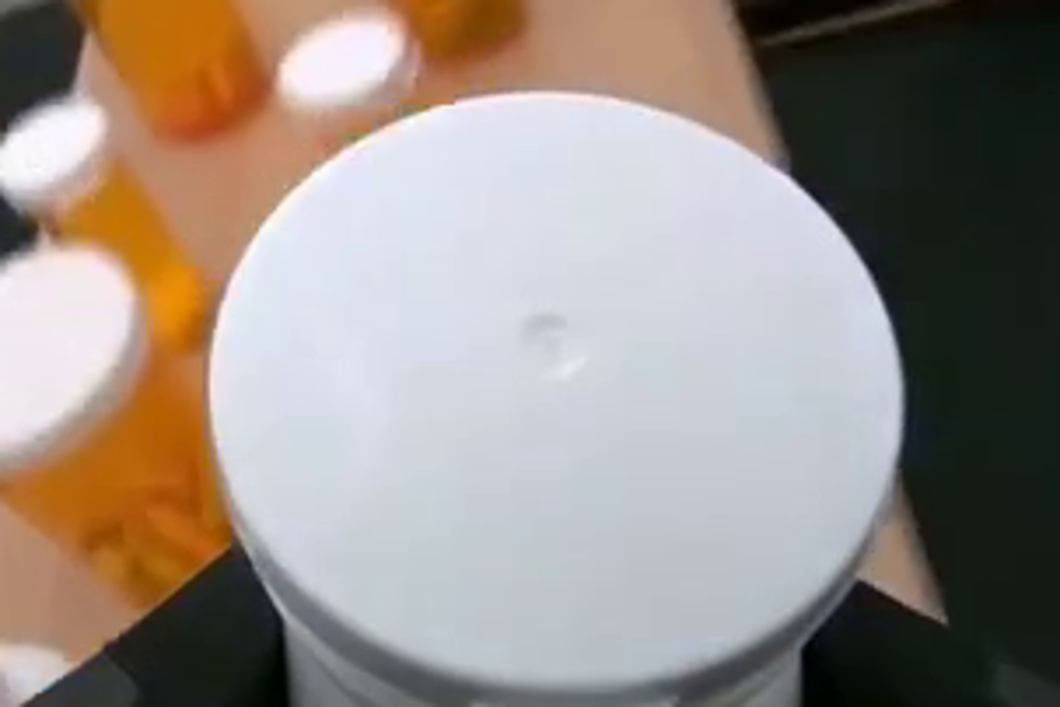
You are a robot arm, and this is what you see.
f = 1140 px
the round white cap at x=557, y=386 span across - 42 mm
